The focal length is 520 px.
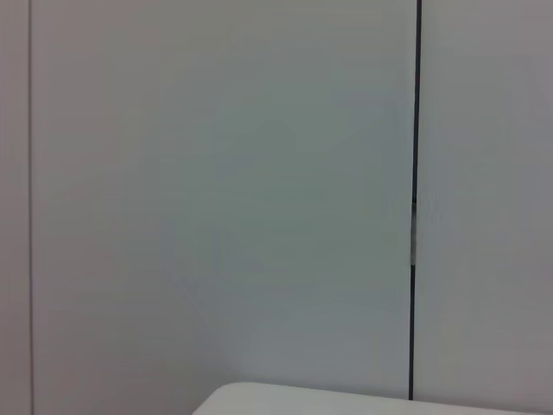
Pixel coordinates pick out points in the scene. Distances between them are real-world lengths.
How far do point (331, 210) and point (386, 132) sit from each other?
7.8 cm

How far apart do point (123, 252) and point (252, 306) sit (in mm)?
140

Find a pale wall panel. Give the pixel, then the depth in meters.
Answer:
(216,191), 0.477 meters

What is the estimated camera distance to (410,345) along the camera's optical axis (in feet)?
1.43

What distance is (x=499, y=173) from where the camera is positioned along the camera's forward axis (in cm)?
40.8

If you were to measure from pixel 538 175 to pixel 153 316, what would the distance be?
35.6 centimetres

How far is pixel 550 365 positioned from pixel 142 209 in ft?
1.22

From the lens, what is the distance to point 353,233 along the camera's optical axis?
442mm

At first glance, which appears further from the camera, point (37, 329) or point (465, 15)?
point (37, 329)

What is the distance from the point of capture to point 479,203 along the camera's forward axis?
16.28 inches

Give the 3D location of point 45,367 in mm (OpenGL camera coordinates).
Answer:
(-233, -164, -550)

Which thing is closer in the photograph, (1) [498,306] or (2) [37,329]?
(1) [498,306]

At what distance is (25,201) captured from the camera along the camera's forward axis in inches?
21.35

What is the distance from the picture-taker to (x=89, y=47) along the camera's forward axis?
508 millimetres

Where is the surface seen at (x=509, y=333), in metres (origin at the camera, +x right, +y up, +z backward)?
(0.187, -0.097, -0.416)

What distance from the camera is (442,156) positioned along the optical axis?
0.42 meters

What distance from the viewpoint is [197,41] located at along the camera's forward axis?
473 millimetres
